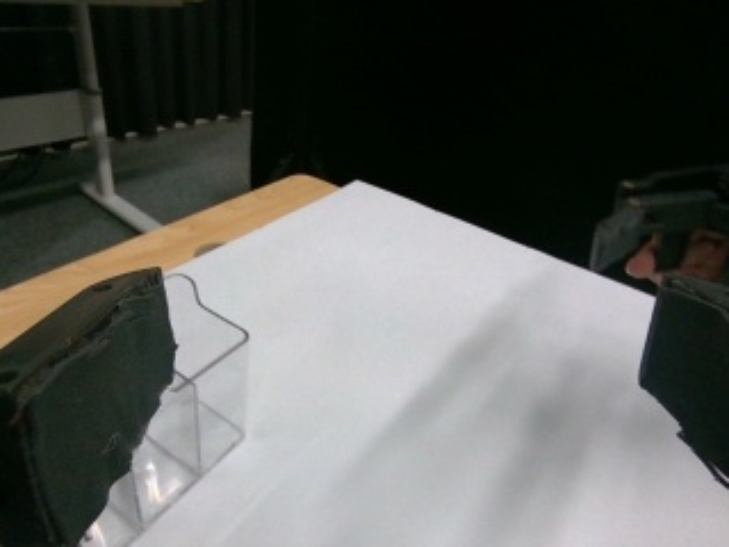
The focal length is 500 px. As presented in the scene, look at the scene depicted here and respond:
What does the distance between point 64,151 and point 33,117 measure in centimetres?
64.9

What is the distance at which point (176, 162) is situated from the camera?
2.173 m

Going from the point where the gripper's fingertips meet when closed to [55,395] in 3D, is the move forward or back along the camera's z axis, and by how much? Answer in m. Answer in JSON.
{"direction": "back", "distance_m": 0.053}

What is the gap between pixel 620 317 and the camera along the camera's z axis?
1.673ft

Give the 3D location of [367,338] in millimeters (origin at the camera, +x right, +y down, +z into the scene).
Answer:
(3, 56, 427)

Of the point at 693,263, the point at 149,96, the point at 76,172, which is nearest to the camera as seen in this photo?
the point at 693,263

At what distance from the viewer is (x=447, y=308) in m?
0.481

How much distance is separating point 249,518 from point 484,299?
1.025 ft

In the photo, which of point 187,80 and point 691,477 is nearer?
point 691,477

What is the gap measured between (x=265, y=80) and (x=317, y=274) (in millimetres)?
1153

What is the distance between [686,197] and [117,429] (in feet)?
0.978

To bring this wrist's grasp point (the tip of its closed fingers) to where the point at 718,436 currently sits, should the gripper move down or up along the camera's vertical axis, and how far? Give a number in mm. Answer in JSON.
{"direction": "down", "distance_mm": 22}

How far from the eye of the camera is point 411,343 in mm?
430

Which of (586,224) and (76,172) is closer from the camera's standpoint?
(586,224)

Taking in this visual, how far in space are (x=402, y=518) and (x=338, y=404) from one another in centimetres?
9.3

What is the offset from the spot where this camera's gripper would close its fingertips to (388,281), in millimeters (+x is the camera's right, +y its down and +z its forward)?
(15, 6, 392)

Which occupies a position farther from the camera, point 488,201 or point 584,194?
point 488,201

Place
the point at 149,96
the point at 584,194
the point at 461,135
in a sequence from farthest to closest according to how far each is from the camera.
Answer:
the point at 149,96, the point at 461,135, the point at 584,194

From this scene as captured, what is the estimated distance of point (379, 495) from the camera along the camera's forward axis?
305mm

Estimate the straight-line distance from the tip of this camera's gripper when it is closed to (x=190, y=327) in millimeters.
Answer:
221

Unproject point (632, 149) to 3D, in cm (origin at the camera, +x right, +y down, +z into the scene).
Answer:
(58.9, -27.3, 108.8)

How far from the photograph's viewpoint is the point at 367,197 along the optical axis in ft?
2.186

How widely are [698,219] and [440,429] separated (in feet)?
0.685

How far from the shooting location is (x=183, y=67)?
7.632 feet

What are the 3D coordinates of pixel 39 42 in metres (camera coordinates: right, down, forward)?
(-1.149, -0.819, 1.728)

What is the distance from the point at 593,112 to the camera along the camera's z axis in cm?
110.6

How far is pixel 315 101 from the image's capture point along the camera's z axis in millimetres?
1540
